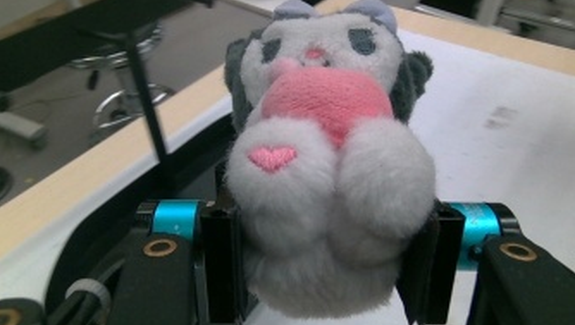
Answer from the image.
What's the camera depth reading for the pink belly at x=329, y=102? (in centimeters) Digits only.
8.0
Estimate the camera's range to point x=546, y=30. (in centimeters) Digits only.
191.0
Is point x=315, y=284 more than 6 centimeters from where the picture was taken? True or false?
true
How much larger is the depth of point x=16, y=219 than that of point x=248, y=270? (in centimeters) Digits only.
29.1
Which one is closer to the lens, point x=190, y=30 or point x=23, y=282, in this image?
point x=23, y=282
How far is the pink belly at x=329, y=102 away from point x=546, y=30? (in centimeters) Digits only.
233.7
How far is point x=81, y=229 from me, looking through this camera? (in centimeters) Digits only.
30.1
